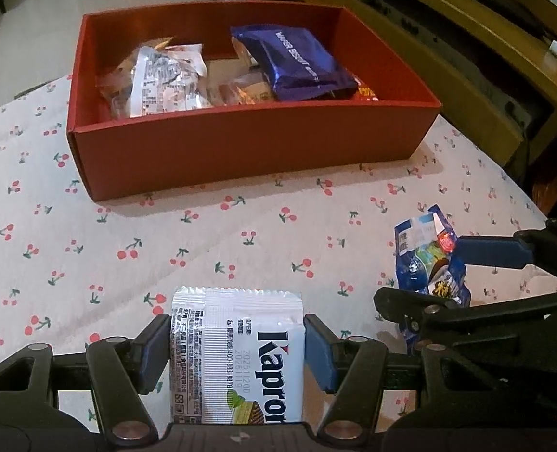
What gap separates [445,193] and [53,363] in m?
0.329

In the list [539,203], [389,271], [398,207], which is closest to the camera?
[389,271]

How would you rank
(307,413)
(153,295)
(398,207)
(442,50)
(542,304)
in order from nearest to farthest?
(542,304)
(307,413)
(153,295)
(398,207)
(442,50)

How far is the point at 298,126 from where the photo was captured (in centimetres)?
24.3

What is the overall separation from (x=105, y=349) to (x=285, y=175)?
0.213 metres

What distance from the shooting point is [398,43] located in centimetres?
43.8

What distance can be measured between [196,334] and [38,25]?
1.354 metres

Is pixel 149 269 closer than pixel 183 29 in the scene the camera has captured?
Yes

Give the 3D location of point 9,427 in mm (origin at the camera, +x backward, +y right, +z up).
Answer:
(-46, -50, -38)

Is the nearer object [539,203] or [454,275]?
[454,275]

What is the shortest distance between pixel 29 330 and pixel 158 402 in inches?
3.62

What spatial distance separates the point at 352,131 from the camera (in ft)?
0.871

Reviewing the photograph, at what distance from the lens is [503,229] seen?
0.308 meters

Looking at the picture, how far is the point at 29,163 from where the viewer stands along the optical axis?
0.792ft

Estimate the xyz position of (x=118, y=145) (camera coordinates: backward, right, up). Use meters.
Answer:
(-0.200, -0.096, 0.050)

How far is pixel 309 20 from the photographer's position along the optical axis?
0.359 meters

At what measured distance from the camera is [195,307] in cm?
14.4

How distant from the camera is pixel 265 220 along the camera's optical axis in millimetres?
255

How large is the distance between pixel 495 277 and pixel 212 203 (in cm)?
24.6

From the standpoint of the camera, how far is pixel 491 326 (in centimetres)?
11.6

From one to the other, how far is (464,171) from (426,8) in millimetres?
303

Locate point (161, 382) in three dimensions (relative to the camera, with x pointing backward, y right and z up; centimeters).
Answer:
(-17.9, -6.4, -8.7)

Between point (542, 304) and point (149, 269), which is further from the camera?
point (149, 269)
